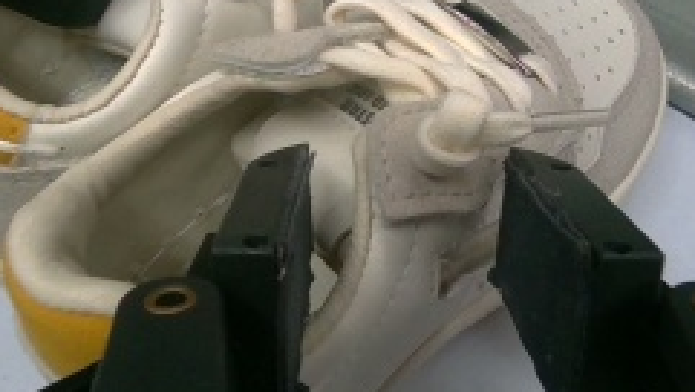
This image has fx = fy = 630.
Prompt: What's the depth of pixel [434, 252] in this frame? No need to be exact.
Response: 4 inches

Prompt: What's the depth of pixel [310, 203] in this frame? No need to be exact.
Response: 4 inches

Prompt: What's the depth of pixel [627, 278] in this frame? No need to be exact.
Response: 3 inches

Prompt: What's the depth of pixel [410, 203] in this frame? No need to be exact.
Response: 4 inches

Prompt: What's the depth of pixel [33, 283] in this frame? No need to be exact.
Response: 3 inches

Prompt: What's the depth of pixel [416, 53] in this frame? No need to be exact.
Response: 4 inches

